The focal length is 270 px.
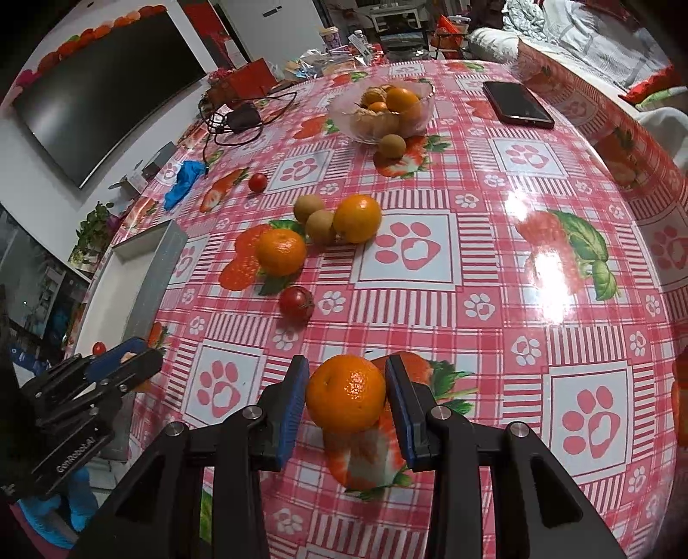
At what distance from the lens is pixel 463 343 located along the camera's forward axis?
0.14 meters

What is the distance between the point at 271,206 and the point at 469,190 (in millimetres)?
191

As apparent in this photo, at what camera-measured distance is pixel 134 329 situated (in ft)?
0.69

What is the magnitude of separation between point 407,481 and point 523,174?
255 mm

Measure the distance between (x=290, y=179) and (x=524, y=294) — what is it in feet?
0.84

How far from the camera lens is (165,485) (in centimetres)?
4.1

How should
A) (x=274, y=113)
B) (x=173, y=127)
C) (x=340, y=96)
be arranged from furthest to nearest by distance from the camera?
(x=173, y=127) → (x=274, y=113) → (x=340, y=96)

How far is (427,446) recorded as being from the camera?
0.07 m

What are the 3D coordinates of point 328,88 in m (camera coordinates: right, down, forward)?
(-0.039, -0.428, 0.433)

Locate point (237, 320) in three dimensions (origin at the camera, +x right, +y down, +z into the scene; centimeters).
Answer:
(-8.7, 2.1, 19.8)

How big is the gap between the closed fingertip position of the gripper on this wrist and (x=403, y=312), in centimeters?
5.2

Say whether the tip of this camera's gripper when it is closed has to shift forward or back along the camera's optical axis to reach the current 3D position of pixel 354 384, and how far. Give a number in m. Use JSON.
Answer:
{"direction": "back", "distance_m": 0.029}

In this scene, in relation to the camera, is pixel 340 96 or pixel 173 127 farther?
pixel 173 127

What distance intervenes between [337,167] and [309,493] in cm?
28.4

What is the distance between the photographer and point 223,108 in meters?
0.54

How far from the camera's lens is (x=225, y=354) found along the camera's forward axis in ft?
0.61

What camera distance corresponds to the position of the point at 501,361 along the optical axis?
0.420 feet

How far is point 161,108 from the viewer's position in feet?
4.88

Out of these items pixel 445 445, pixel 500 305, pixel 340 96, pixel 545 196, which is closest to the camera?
pixel 445 445

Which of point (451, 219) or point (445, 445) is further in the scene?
point (451, 219)

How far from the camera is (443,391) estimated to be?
0.430ft

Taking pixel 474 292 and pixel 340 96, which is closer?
pixel 474 292

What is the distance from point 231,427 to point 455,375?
0.378ft

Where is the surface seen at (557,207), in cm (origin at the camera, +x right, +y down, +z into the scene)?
(17.3, -7.1, 15.9)

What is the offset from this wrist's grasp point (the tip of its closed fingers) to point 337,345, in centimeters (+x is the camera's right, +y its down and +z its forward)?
(-0.7, -0.5, 3.4)

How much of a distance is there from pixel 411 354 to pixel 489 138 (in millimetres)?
247

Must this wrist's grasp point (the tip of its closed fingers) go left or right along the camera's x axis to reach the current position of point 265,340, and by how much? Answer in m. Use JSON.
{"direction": "left", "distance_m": 0.058}
